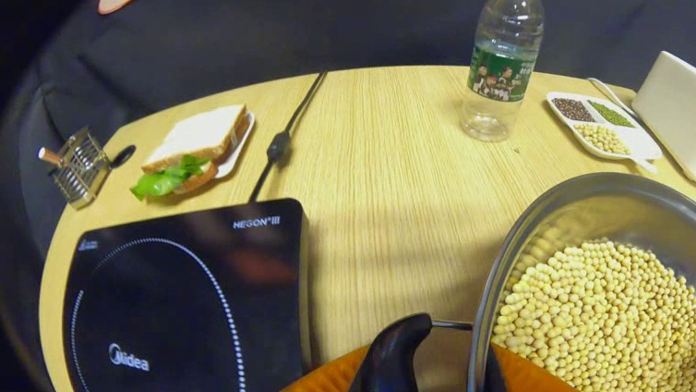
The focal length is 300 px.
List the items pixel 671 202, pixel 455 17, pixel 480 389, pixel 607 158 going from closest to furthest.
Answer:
pixel 480 389, pixel 671 202, pixel 607 158, pixel 455 17

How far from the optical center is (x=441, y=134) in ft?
1.087

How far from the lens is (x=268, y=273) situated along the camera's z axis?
177 millimetres

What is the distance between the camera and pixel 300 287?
0.170 metres

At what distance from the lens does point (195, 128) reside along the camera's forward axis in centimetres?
35.2

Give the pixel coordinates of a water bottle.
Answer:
[505, 55]

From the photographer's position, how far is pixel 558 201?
14.5 centimetres

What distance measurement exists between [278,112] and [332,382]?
40.7cm

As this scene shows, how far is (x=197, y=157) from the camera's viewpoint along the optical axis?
303 millimetres

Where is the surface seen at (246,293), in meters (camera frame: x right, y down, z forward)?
(-0.068, 0.066, 0.168)

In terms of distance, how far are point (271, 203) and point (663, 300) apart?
13.53 inches

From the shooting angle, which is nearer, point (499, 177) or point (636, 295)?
point (636, 295)

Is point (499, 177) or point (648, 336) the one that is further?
point (499, 177)

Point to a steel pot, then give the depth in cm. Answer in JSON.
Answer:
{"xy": [648, 212], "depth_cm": 14.2}

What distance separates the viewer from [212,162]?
1.024 feet

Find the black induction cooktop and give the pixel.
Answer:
[177,323]

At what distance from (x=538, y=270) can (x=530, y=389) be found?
123mm

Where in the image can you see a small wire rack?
[78,165]

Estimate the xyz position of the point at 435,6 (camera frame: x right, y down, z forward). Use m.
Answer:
(0.118, -0.383, 0.395)

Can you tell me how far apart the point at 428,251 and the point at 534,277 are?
87mm

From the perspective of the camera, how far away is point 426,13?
16.15 inches

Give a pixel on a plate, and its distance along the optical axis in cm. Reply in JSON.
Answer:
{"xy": [233, 157], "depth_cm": 33.3}
